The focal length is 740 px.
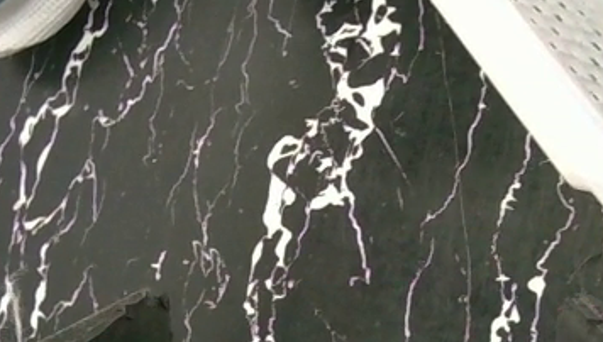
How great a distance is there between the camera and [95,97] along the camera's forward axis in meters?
0.48

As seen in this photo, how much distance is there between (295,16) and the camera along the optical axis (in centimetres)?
39.2

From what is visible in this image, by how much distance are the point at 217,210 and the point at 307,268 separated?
2.65 inches

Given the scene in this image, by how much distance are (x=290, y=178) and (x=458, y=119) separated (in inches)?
3.66

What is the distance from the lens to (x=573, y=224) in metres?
0.28

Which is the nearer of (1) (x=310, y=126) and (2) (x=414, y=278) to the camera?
(2) (x=414, y=278)

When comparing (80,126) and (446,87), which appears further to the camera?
(80,126)

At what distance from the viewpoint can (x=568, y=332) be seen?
0.13m

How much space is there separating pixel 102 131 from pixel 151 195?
6.3 centimetres

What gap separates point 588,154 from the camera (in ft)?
0.59

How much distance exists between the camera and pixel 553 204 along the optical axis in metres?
0.29

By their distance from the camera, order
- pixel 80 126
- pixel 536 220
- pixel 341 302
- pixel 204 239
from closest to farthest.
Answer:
pixel 536 220 < pixel 341 302 < pixel 204 239 < pixel 80 126

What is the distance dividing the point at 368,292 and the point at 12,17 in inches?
11.41

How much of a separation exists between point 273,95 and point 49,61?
196mm

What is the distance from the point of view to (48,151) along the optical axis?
1.616 feet

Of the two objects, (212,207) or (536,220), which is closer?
(536,220)

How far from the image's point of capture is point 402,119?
0.34 meters

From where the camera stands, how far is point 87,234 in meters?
0.45

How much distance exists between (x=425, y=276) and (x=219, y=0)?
20.6cm

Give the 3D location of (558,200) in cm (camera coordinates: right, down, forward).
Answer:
(10.4, 1.2, 28.7)

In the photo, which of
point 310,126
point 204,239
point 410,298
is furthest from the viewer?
point 204,239

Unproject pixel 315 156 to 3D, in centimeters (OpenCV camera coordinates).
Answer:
(0.8, -0.7, 36.5)

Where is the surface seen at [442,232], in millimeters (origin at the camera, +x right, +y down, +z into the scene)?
(62, 27, 315)
